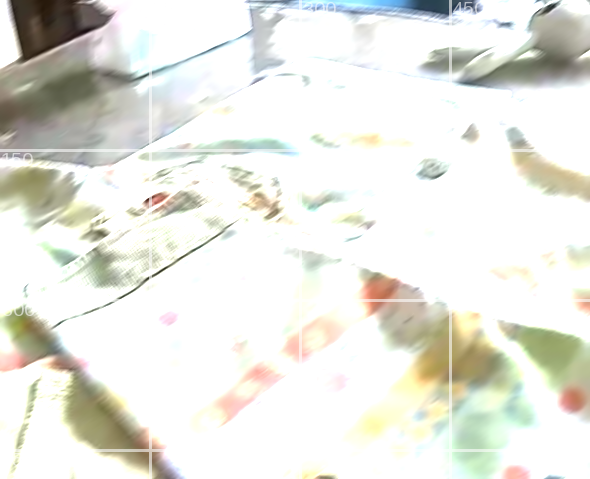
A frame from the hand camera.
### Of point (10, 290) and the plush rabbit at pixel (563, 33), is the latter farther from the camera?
yes

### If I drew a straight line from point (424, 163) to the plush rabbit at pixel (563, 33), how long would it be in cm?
21.5 cm

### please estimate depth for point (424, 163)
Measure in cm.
33.2 cm

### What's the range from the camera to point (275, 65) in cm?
50.8 cm

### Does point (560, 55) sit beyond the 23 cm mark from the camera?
yes

